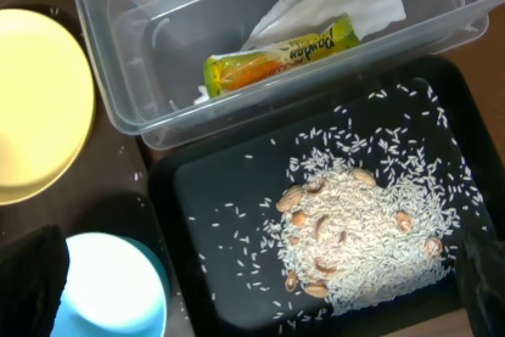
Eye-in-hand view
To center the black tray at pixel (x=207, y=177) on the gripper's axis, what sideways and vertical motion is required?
You'd move 4.6 cm left and 12.6 cm down.
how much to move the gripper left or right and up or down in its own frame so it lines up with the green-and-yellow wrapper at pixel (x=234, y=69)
Move 2.1 cm left and 3.0 cm down.
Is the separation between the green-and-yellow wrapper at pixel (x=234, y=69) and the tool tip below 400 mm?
Yes
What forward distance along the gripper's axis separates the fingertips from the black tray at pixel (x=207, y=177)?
About 22.9 cm, forward only.
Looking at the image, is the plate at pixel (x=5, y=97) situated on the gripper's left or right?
Left, as far as I can tell.
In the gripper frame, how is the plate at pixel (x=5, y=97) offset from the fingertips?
You'd move 25.2 cm left, 7.4 cm down and 28.8 cm forward.
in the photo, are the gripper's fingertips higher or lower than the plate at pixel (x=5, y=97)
The gripper's fingertips are lower in the photo.
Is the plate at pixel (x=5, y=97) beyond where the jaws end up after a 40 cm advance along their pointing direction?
No
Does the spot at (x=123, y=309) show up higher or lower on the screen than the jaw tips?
The spot at (x=123, y=309) is lower in the picture.
